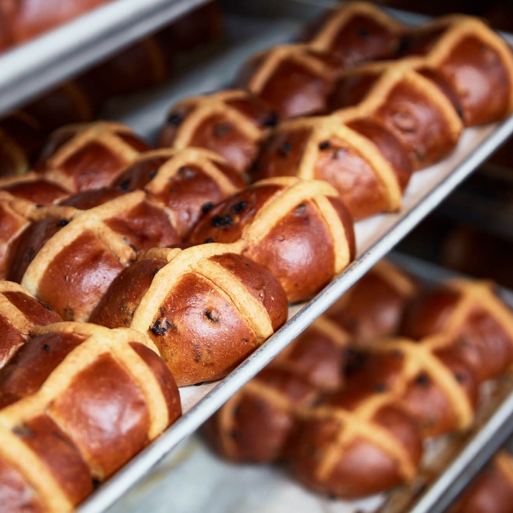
farther one between the baked bun at (197, 307) and the point at (507, 426) ... The point at (507, 426).
the point at (263, 437) depth ... 24 inches.
range to the point at (395, 421) ... 23 inches.
line length the baked bun at (197, 307) to the point at (263, 437) ... 7 inches.
estimated depth of the point at (68, 390) ... 17 inches.
